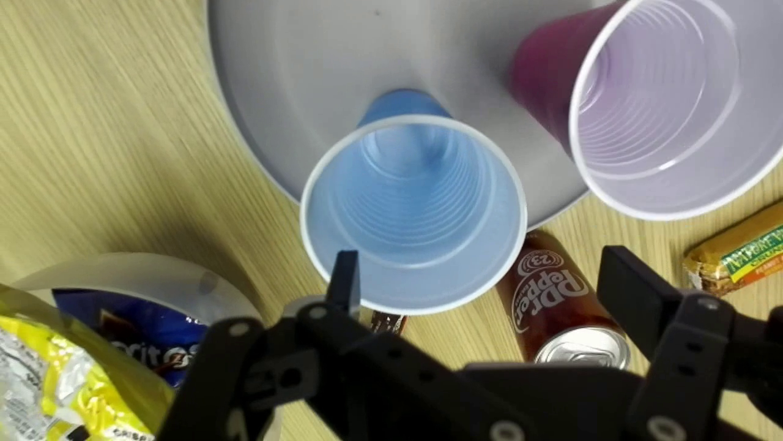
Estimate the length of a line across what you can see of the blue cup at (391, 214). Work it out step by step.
Actual size ≈ 9.0 cm
Opposite edges: (300, 214), (526, 214)
Size in pixels = 526 − 300 = 226 px
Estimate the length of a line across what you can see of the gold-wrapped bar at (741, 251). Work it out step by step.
Actual size ≈ 4.4 cm
Opposite edges: (728, 226), (757, 280)
Size in pixels = √((757 − 728)² + (280 − 226)²) = 61 px
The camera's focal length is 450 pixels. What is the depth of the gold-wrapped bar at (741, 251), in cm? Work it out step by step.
Distance = focal length × actual size / size in pixels = 450 × 4.4 / 61 = 32.5 cm
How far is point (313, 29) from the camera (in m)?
0.256
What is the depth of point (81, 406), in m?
0.211
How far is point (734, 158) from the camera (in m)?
0.175
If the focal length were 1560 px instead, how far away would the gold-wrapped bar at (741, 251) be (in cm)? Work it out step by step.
Distance = focal length × actual size / size in pixels = 1560 × 4.4 / 61 = 112.5 cm
